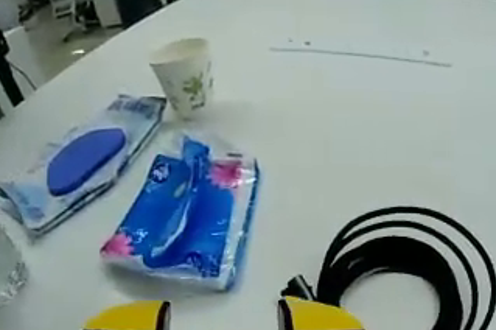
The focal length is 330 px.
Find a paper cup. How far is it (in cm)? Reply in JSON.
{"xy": [184, 63], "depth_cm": 33.9}
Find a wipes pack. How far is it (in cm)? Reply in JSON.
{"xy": [80, 167], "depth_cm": 34.2}
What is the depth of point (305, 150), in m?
0.306
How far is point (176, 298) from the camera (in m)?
0.213
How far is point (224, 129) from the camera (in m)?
0.357
